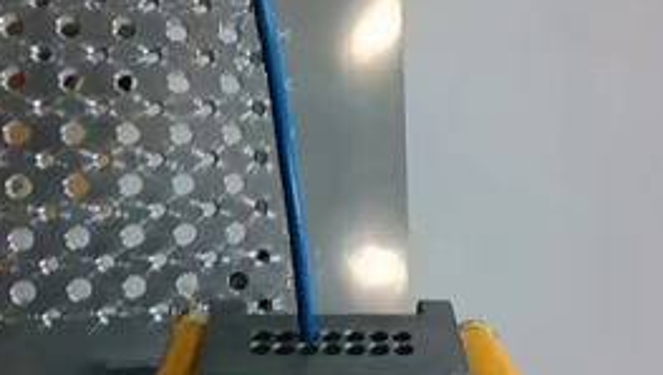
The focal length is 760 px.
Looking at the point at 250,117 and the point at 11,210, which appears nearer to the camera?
the point at 11,210

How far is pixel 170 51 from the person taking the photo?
29.6 centimetres

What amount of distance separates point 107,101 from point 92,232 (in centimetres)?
5.0

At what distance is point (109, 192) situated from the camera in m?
0.29

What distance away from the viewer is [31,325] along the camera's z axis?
0.918 ft

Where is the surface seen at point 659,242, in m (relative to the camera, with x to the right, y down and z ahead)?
(0.147, 0.025, 0.343)

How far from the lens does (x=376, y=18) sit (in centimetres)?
31.7

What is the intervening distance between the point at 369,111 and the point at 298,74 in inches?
1.29

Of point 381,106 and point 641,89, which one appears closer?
point 381,106

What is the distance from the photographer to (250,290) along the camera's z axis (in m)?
0.30

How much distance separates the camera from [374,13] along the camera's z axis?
31.7 centimetres

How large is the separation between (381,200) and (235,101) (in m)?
0.07

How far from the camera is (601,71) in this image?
340 mm

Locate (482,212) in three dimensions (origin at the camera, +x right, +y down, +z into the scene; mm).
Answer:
(65, 11, 327)

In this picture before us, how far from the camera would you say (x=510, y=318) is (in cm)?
33.1

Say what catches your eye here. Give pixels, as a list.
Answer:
- black connector (334,358)

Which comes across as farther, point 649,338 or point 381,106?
point 649,338

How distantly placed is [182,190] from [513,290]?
14.8 cm
